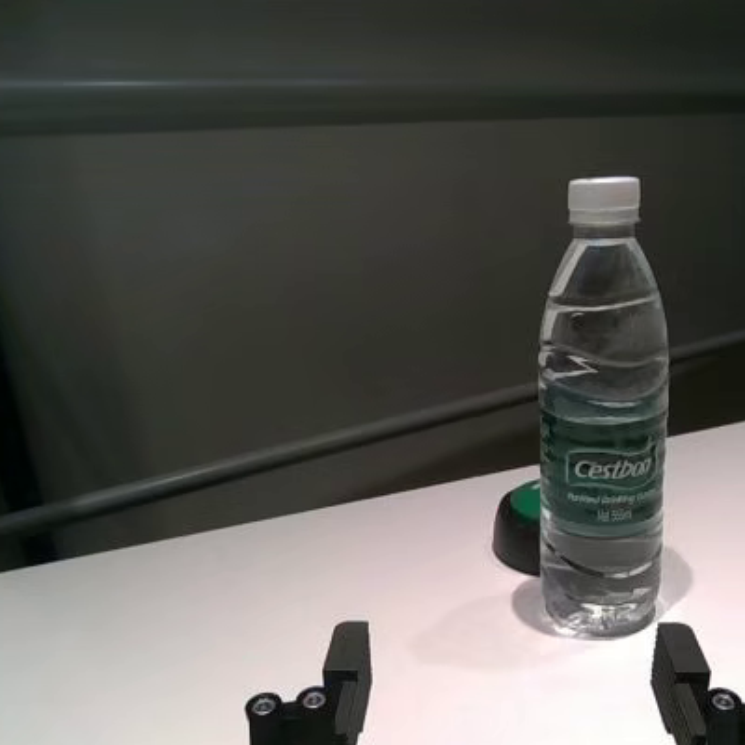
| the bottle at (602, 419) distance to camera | 33.9 cm |
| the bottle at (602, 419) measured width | 6.0 cm |
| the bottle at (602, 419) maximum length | 22.5 cm |
